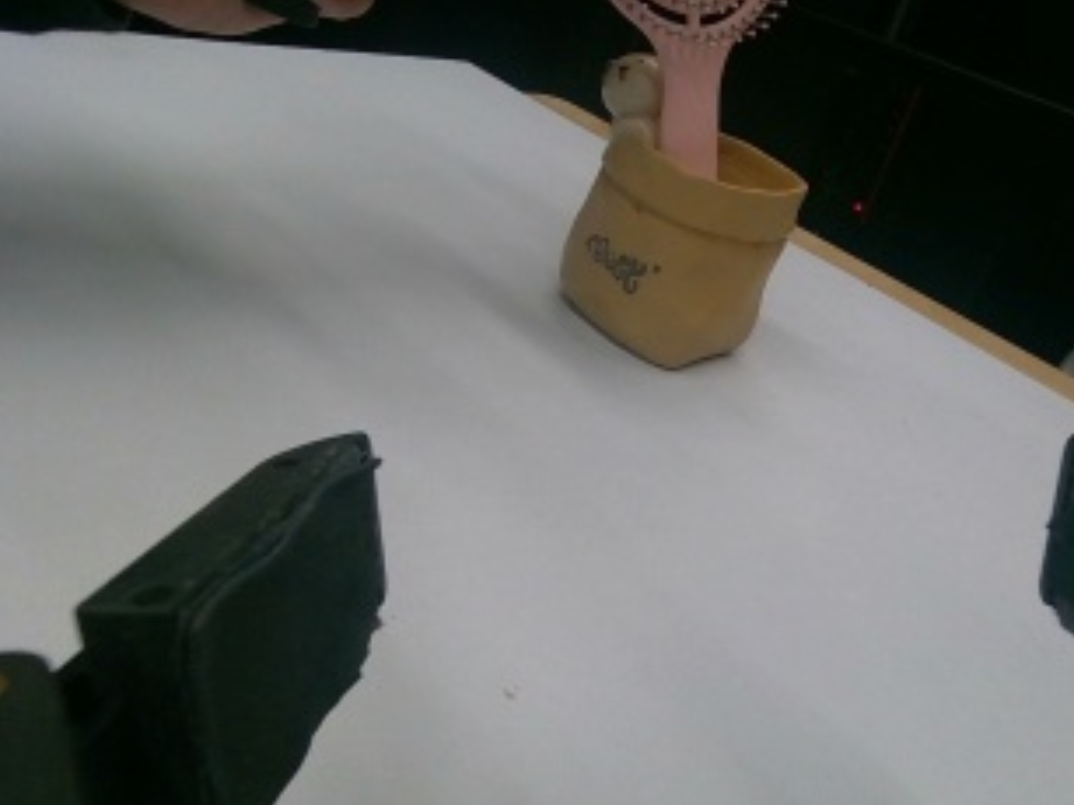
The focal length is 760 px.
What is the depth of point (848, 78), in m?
1.58
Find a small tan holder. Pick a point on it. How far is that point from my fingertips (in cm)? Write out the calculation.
Where the fingertips would meet: pixel (709, 460), depth ~ 11.2 cm
Small tan holder: pixel (673, 246), depth ~ 27.4 cm
Ahead = object depth - fingertip depth = 27.4 - 11.2 = 16.2 cm
Right of the fingertips ~ 0.0 cm
Down from the fingertips ~ -6.8 cm
Distance = sqrt(ahead**2 + right**2 + down**2) = sqrt(16.2**2 + 0.0**2 + (-6.8)**2) = 17.6 cm
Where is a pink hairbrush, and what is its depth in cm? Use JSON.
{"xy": [704, 40], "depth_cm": 26.0}
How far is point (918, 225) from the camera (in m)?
1.78
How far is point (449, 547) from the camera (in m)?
0.20
